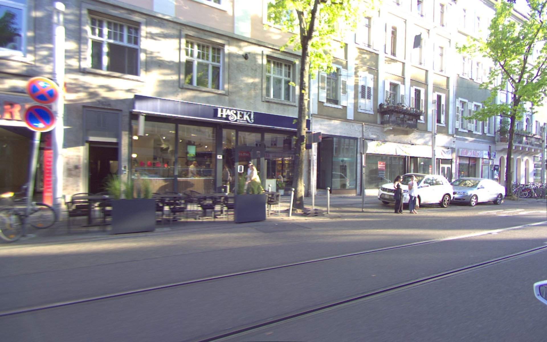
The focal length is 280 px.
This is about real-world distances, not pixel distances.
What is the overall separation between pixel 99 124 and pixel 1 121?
284 centimetres

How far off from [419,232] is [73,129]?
40.0 ft

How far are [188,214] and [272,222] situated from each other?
2914 mm

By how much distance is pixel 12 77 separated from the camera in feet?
31.8

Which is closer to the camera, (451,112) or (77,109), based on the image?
(77,109)

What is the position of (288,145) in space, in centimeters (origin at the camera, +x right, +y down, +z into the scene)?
(76, -153, 1635)

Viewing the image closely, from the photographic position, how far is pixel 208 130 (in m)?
15.6

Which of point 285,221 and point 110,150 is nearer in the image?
point 285,221

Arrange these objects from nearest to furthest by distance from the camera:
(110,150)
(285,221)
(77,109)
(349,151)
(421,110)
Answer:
(285,221)
(77,109)
(349,151)
(110,150)
(421,110)

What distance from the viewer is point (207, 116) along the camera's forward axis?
39.4 ft

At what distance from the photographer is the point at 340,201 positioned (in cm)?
1382

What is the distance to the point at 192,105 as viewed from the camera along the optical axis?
11.7m

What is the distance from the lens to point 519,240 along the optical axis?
649 centimetres

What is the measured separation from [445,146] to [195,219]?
69.9ft

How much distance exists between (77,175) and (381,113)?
1738 cm

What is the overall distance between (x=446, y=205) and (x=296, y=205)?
888 centimetres

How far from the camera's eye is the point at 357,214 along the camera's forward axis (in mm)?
10336

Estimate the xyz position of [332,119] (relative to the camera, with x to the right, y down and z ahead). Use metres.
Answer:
(3.36, -3.07, 16.68)

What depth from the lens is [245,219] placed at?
861 cm

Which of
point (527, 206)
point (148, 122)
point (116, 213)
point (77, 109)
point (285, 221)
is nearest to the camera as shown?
point (116, 213)

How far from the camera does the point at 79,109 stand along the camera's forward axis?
34.8ft

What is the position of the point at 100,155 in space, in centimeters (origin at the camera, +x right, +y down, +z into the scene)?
(-1456, -139, 2338)

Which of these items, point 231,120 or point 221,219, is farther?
point 231,120
